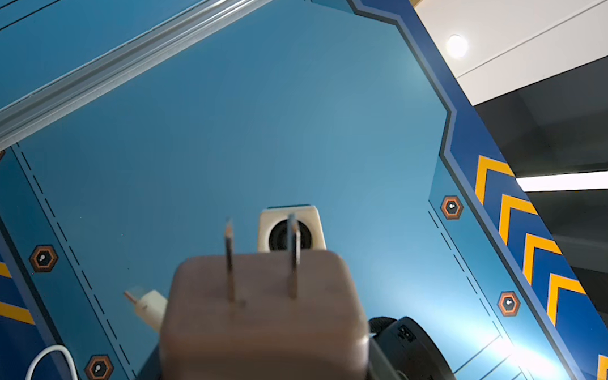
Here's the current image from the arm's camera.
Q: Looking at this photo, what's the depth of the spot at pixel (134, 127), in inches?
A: Approx. 26.5 in.
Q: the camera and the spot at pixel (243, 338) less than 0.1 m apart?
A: Yes.
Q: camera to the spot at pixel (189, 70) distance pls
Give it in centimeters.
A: Approx. 69.8 cm.
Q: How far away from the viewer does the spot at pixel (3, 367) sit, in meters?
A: Approx. 0.620 m.
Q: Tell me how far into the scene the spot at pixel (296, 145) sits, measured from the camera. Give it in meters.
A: Approx. 0.734 m.
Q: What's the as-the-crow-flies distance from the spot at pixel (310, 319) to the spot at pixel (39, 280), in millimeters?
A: Approx. 729 mm.
